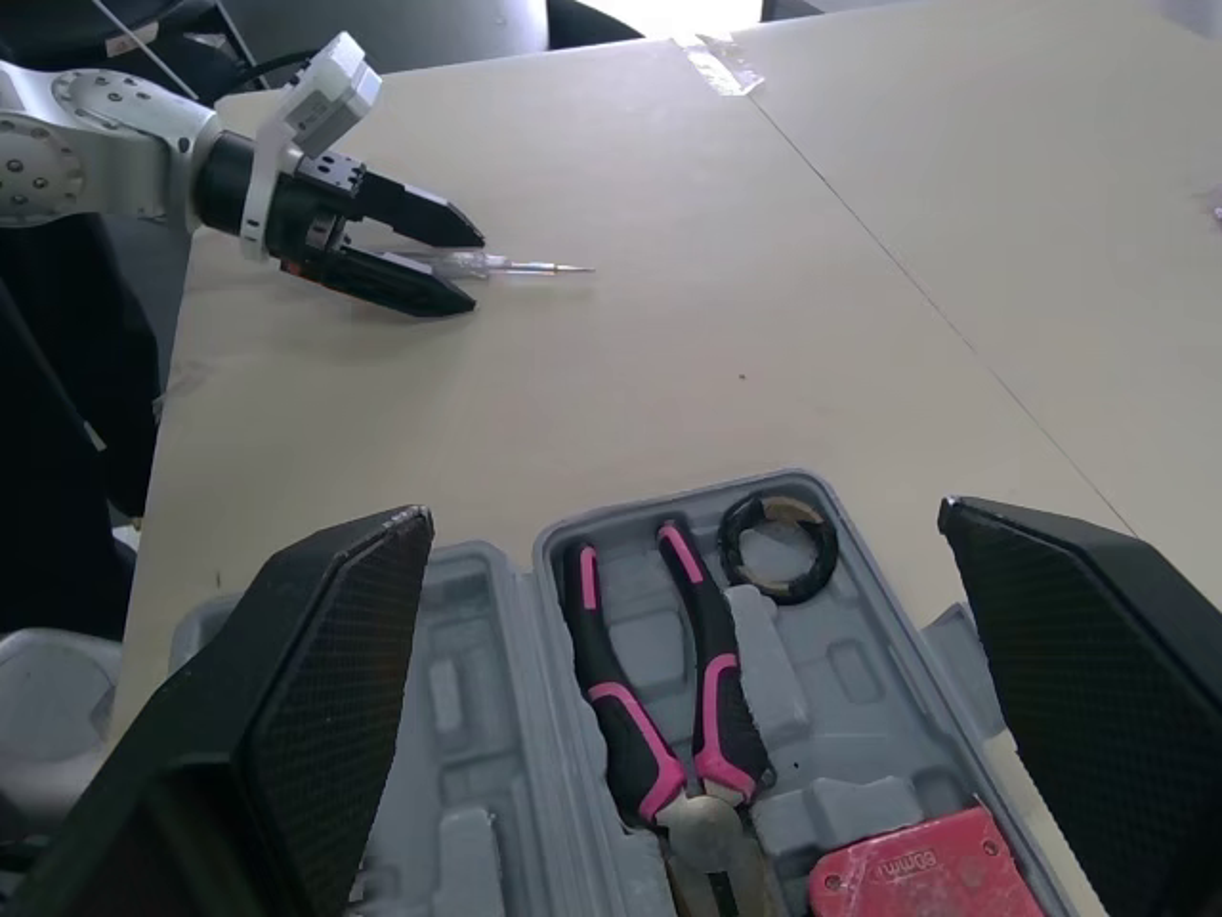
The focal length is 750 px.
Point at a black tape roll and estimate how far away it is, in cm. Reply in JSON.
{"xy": [753, 511], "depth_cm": 29.7}
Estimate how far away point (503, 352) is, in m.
0.390
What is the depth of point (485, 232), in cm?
46.4
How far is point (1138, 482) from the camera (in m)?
0.334
